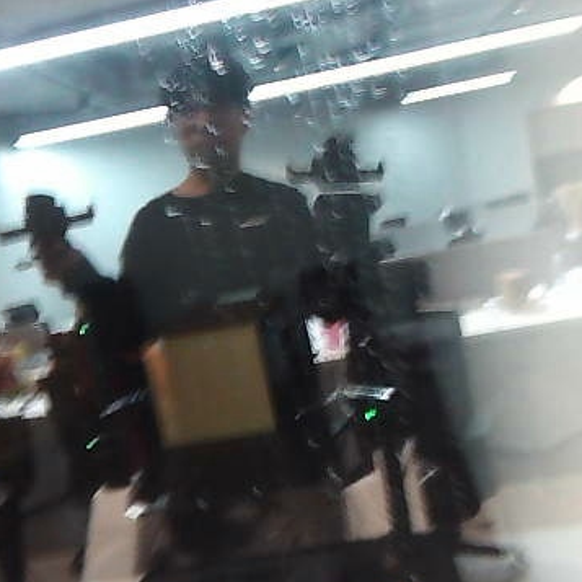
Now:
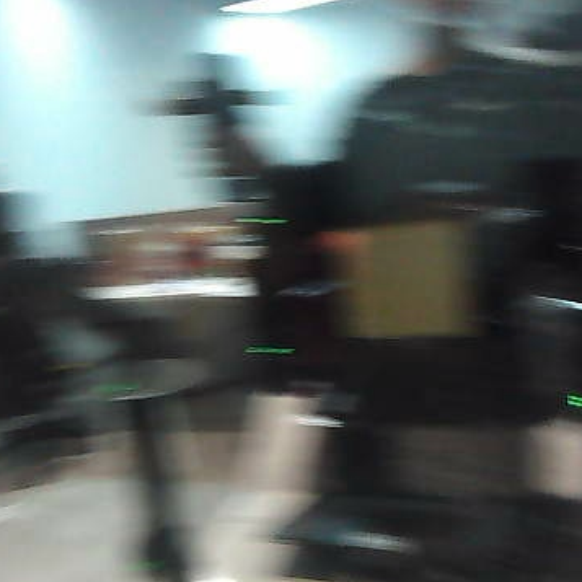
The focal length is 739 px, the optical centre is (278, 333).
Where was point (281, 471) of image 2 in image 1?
[119, 563]
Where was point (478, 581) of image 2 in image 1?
out of view
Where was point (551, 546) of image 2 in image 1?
[359, 576]
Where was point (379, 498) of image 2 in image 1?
[210, 565]
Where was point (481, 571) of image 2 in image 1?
out of view
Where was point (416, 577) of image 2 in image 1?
out of view
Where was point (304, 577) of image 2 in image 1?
out of view
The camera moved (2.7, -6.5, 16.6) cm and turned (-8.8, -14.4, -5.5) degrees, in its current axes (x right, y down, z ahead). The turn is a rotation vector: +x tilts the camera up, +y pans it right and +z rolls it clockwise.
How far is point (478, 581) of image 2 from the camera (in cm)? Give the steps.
Same point in image 1: out of view, so can't triangulate
Estimated depth ≈ 109.3 cm
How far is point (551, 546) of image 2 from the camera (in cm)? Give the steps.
Same point in image 1: (359, 576)
Lens distortion: small
Corrected for the turn = (359, 576) rotated by (8.8, 14.4, 5.5) degrees = (530, 481)
Disparity in y = 481 - 546 = -65 px
Pixels from centre = 481 - 333 = 148 px
Depth = (focal length × move down - pixels from centre × move ahead) / disparity = (739 × (-6.5) - 148 × 16.6) / (-65) = (-4803.5 - 2456.8) / (-65) = -7260.3 / (-65) = 111.7 cm
